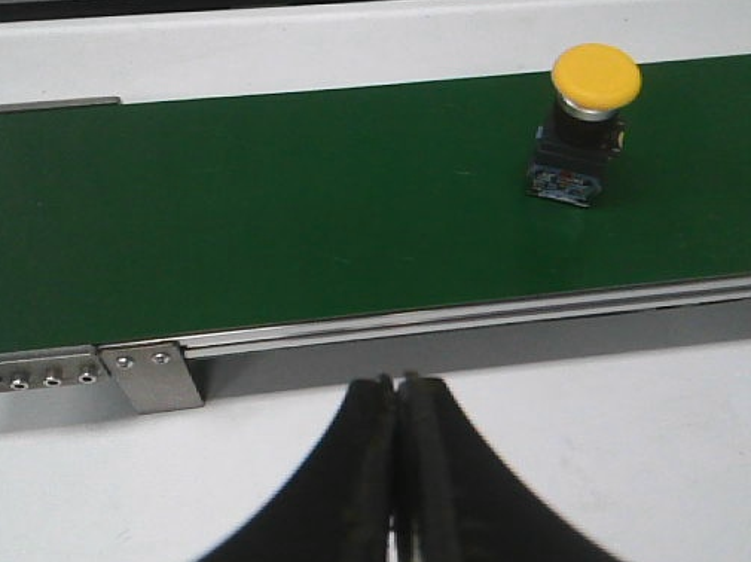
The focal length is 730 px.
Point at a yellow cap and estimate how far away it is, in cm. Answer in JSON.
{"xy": [594, 73], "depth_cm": 30.9}
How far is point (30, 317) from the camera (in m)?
0.326
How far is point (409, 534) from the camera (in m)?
0.089
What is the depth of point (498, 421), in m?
0.378
